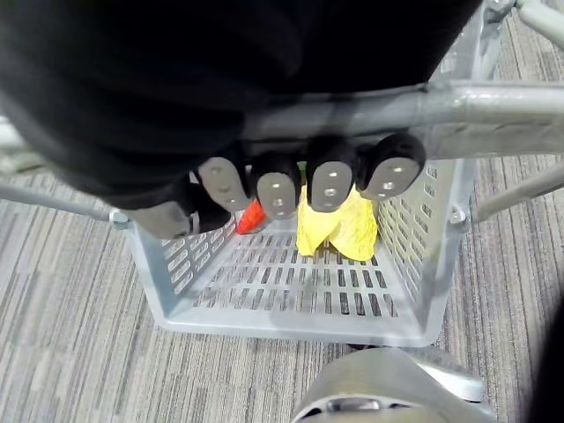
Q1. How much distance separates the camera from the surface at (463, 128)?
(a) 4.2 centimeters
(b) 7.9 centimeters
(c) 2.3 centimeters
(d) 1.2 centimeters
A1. b

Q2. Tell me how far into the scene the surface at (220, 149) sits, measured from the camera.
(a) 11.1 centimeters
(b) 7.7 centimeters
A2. b

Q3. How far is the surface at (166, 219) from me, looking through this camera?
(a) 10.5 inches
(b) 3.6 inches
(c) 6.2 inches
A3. b

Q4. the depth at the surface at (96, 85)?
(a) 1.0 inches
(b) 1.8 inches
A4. b

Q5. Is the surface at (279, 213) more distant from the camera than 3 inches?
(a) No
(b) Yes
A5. b

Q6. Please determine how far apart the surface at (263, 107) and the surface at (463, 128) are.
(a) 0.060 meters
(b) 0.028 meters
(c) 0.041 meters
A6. a

